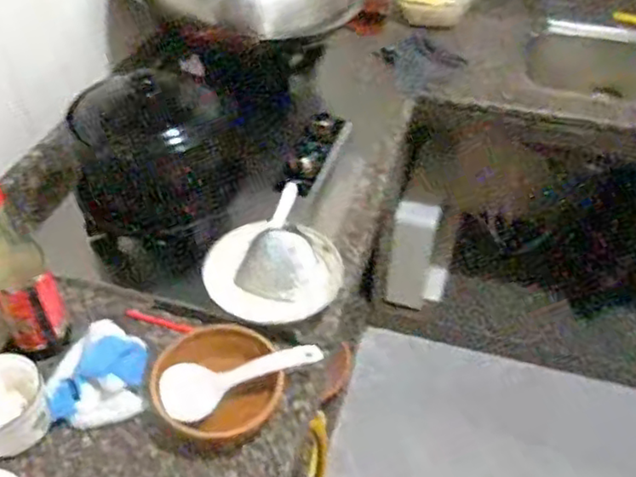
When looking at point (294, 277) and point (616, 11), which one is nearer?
point (294, 277)

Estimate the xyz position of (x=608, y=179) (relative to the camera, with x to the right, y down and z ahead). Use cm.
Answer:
(66.6, -13.6, 147.0)

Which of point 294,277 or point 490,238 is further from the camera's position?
point 490,238

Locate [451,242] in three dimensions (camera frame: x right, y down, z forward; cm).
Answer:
(36.5, 1.1, 173.6)

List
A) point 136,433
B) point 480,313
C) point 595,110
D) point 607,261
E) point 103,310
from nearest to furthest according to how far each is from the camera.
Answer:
point 136,433, point 103,310, point 595,110, point 607,261, point 480,313

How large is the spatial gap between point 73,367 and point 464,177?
3.876ft

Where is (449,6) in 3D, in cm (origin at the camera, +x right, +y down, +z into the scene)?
(31.1, -54.8, 149.9)

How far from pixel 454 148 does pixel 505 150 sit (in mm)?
126

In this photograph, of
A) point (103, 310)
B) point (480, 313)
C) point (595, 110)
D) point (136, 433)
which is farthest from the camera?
point (480, 313)

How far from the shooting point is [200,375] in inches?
28.48

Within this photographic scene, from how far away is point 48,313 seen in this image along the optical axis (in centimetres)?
72.5

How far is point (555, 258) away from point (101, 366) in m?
1.28

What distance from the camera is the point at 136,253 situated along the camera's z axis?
3.063 ft

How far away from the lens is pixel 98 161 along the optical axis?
89.9 cm

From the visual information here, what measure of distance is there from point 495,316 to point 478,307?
0.05 meters

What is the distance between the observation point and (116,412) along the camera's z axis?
70.3 centimetres

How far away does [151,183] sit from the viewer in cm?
93.6

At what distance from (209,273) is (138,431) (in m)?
0.21

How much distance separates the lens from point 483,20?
61.47 inches

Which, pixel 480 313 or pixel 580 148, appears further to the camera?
pixel 480 313

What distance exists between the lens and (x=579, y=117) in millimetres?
1408

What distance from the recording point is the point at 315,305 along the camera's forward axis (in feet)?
2.70

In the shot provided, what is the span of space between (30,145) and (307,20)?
526mm
